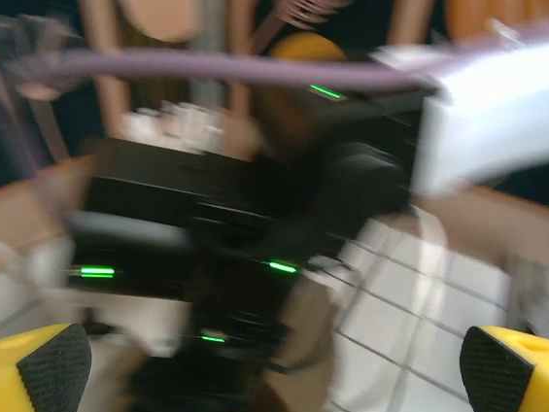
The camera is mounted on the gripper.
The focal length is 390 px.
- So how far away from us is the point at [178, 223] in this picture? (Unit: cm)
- Somewhere near 16.5 centimeters.
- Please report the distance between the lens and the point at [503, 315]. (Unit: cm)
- Somewhere near 60.7 centimeters.
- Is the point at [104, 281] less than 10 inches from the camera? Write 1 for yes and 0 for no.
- 1
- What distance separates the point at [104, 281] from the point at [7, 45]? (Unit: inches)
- That's roughly 21.6 inches.
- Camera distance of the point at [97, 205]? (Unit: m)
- It's roughly 0.151 meters from the lens.
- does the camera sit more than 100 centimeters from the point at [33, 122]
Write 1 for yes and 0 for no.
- 0
